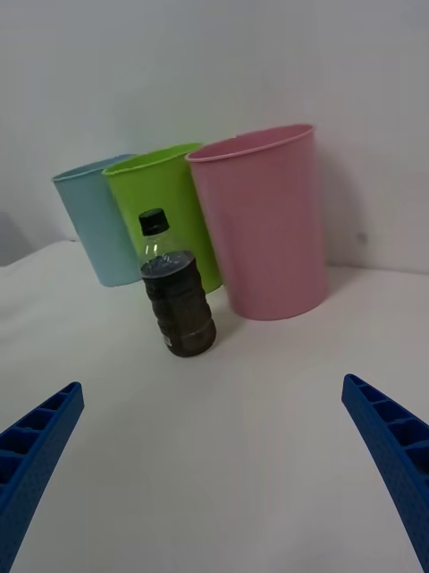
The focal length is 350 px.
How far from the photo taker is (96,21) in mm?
598

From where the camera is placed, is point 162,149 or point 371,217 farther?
point 162,149

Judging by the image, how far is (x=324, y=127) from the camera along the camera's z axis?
46.1 cm

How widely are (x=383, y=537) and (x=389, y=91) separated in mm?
437

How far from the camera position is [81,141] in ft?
2.609

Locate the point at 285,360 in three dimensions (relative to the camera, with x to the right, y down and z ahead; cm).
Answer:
(8.5, 8.1, 39.9)

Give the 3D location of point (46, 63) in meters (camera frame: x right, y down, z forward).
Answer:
(-0.346, -0.475, 0.729)

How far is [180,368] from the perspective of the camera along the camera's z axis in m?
0.432

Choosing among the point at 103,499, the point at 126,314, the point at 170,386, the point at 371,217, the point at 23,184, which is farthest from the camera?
the point at 23,184

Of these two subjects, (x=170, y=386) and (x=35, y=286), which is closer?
(x=170, y=386)

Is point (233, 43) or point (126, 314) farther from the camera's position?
point (126, 314)

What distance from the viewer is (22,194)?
112.9cm

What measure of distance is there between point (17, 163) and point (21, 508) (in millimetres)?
1175

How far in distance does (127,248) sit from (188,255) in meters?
0.288

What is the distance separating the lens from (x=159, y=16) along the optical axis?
0.522m

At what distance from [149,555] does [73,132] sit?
2.690ft

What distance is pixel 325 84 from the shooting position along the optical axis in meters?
0.435

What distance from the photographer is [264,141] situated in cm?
49.3

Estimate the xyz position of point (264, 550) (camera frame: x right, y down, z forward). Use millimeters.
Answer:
(37, 180, 240)

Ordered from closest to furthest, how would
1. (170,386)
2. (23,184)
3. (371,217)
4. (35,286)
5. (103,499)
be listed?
1. (103,499)
2. (170,386)
3. (371,217)
4. (35,286)
5. (23,184)

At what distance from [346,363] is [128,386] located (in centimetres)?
25.3

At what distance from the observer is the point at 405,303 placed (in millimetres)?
434

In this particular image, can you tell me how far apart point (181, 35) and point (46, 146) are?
537mm
